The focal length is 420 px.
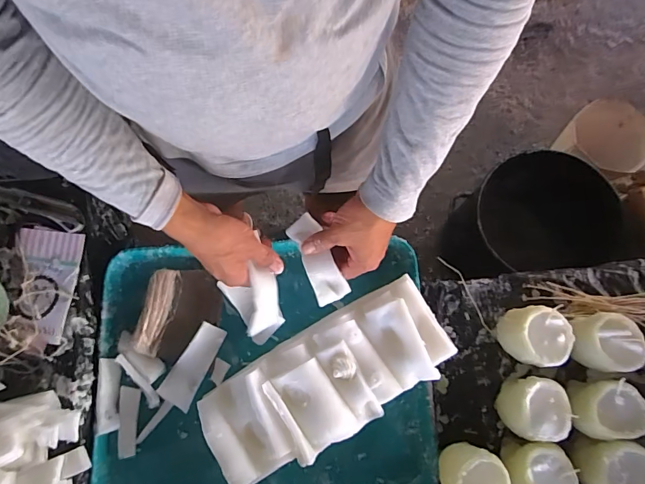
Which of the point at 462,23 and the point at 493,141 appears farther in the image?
the point at 493,141

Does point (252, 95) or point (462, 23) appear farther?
point (462, 23)

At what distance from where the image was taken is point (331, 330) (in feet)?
1.74

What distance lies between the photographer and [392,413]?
1.857 feet

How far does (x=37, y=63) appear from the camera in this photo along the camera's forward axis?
13.21 inches

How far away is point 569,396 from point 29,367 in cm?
67.2

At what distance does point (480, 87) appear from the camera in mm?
391

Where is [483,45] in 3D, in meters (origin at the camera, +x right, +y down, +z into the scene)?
(0.136, -0.167, 0.362)

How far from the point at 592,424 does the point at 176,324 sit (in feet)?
1.74

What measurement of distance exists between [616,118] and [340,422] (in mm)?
1218

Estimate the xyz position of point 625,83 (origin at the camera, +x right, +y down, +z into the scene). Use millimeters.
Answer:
(952, -500, 1371)

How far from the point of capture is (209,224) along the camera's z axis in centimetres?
43.9

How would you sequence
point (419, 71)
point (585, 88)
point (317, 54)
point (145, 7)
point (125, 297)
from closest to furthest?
point (145, 7)
point (317, 54)
point (419, 71)
point (125, 297)
point (585, 88)

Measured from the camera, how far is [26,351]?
1.665 ft

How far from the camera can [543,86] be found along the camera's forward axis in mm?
1401

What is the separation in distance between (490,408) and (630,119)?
3.425ft

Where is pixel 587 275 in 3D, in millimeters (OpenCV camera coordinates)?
(372, 47, 607)

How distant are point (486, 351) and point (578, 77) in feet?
4.03

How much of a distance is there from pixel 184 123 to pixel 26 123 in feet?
0.49

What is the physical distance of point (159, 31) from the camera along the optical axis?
0.23 m

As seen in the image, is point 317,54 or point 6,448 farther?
point 6,448

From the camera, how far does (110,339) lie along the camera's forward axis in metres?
0.55

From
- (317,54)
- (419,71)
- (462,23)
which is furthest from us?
(419,71)
